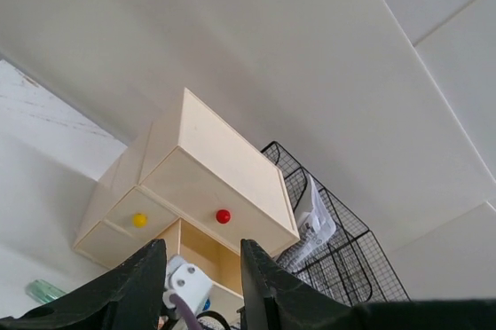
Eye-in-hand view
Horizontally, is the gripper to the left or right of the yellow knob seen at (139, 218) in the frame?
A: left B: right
B
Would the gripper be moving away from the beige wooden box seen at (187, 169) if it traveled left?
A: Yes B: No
B
